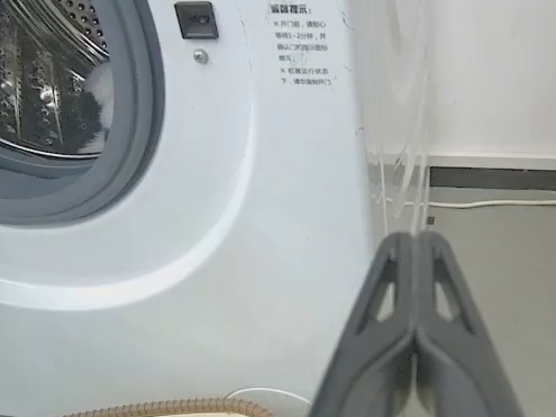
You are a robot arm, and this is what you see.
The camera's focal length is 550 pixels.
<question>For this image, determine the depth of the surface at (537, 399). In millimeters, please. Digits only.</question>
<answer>601</answer>
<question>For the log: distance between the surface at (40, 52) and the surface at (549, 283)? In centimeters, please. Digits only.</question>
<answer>72.1</answer>
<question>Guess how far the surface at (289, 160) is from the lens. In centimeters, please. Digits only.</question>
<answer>36.1</answer>
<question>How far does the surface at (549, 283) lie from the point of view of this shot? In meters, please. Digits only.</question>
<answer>0.735</answer>
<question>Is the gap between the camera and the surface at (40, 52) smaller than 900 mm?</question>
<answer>Yes.</answer>
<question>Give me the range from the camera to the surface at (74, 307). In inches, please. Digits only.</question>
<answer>21.0</answer>
